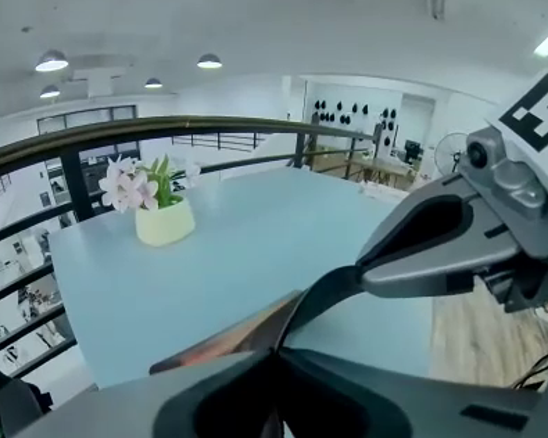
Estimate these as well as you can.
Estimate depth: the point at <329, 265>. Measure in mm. approximately 376 mm
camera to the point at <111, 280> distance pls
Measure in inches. approximately 11.1 in
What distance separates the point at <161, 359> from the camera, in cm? approximately 18.3 cm
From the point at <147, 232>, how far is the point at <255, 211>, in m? approximately 0.286 m
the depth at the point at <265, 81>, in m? approximately 4.559 m
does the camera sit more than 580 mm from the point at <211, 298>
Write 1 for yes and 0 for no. 0
